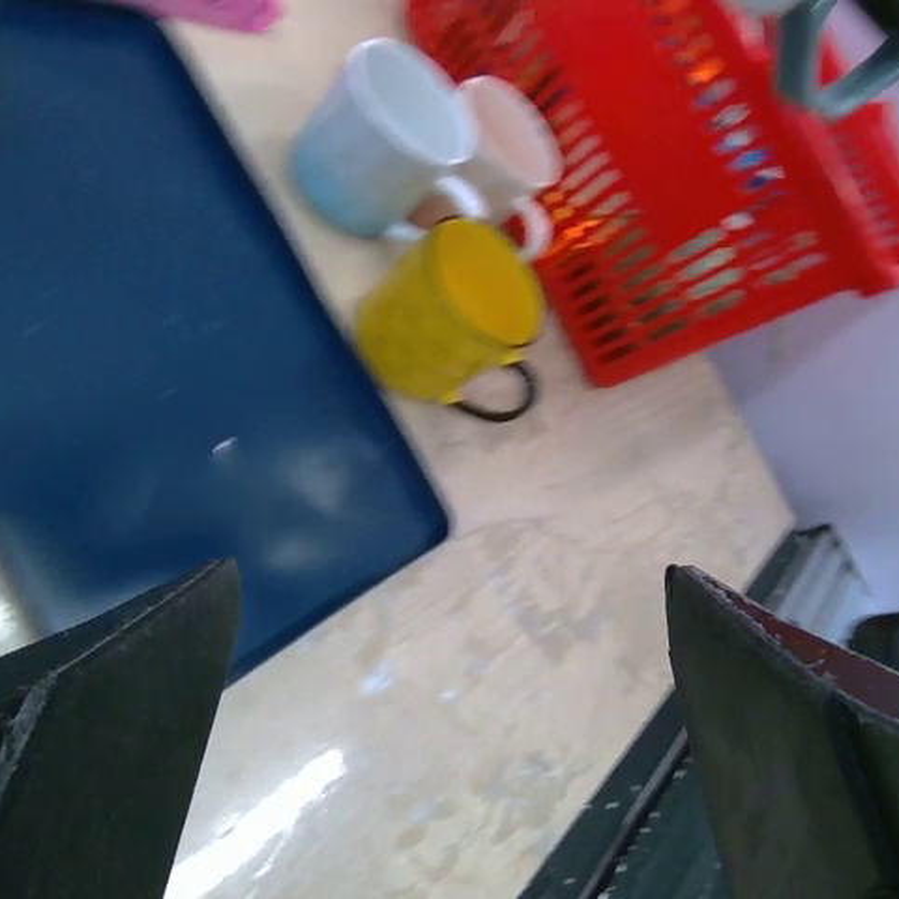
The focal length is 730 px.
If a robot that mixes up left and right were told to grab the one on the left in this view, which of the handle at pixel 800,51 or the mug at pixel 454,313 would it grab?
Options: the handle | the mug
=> the handle
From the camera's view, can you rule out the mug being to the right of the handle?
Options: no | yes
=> yes
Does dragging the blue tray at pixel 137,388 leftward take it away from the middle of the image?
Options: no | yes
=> yes
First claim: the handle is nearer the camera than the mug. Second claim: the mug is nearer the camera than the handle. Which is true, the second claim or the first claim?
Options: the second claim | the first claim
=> the first claim
